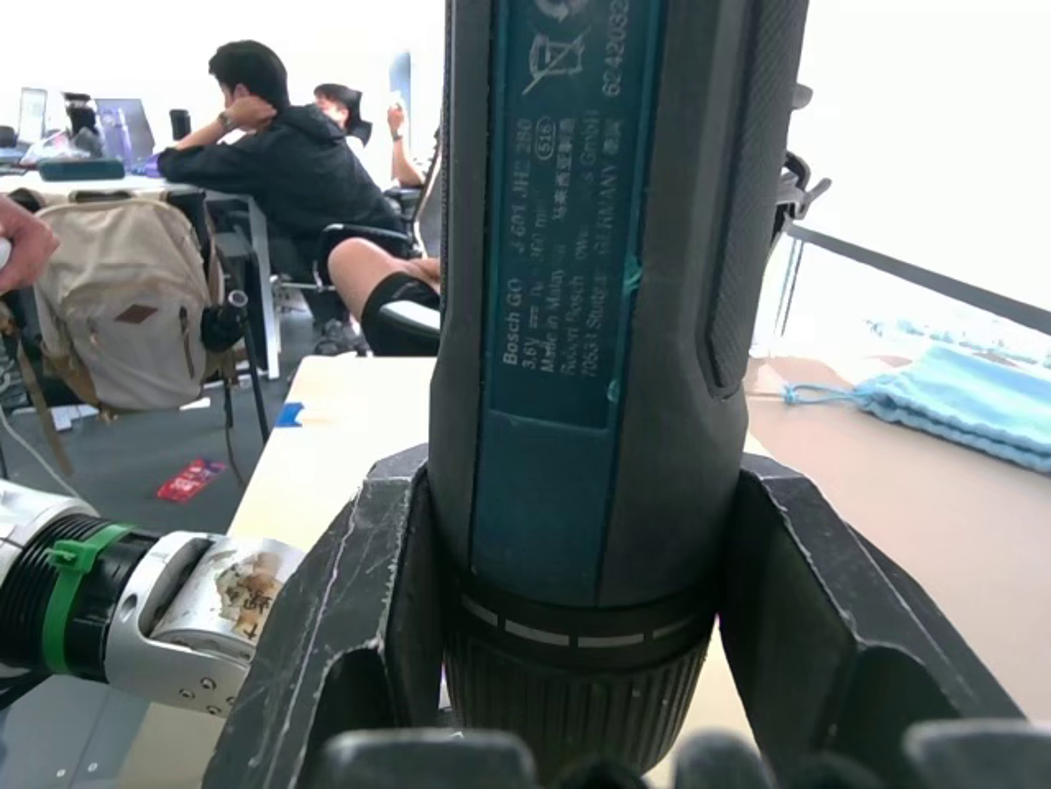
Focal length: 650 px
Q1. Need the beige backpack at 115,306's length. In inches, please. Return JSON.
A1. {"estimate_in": 15.7}

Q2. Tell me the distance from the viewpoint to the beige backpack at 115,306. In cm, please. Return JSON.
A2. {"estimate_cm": 112.3}

